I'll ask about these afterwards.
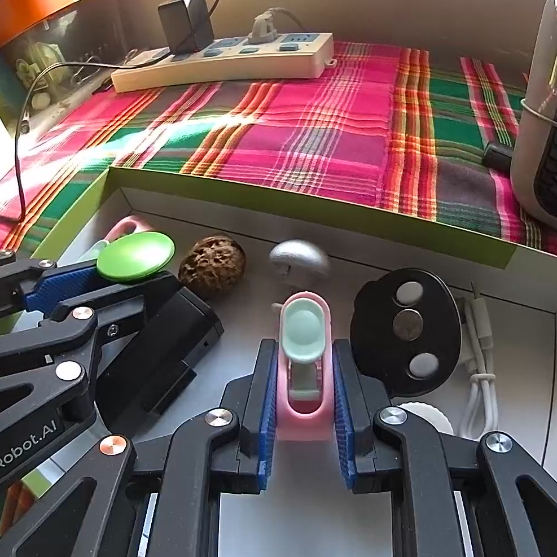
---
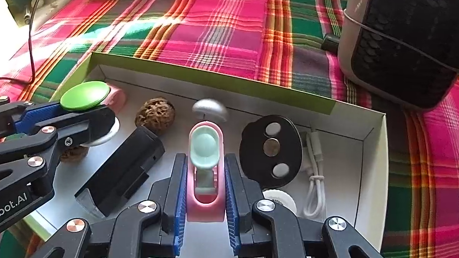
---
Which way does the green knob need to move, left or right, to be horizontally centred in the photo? Right
